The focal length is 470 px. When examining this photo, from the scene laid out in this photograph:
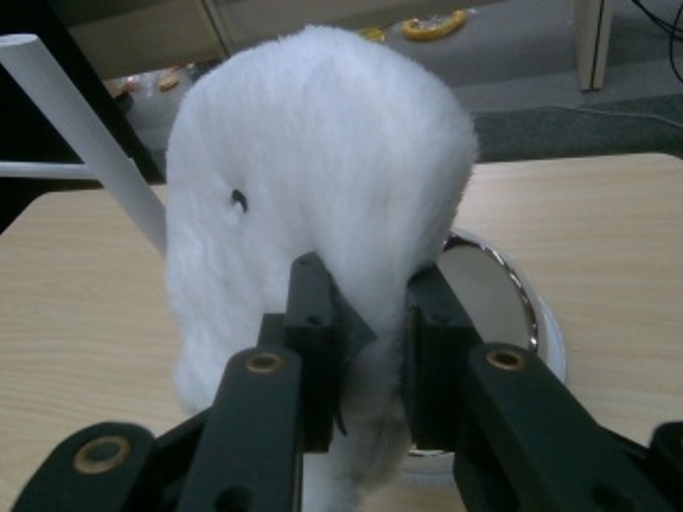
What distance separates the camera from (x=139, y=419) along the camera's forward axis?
1.181ft

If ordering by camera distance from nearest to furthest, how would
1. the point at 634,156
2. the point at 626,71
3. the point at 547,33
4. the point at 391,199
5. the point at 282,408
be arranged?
the point at 282,408 → the point at 391,199 → the point at 634,156 → the point at 626,71 → the point at 547,33

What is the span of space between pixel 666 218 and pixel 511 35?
179.1 cm

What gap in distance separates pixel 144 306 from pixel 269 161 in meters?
0.39

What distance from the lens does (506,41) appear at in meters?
1.85

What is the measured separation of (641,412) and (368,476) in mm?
237

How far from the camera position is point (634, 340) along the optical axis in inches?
12.02

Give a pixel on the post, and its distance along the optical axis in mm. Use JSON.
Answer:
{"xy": [80, 129], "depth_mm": 217}

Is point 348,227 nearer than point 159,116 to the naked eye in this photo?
Yes

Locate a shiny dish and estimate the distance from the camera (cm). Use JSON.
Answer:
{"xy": [494, 289], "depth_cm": 23.5}

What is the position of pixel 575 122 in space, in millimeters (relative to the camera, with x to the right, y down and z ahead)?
(708, -406, 1442)

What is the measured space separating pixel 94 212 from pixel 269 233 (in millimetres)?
562

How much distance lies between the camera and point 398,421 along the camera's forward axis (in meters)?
0.10

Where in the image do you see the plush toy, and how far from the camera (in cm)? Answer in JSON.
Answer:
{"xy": [314, 182], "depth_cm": 9.3}

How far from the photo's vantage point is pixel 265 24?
156.9 cm

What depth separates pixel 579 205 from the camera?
0.39 meters

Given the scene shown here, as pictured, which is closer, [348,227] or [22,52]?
[348,227]

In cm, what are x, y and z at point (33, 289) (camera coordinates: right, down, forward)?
(-35.5, 3.8, 51.3)

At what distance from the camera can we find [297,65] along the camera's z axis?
94 mm

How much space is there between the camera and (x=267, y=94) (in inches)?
3.76
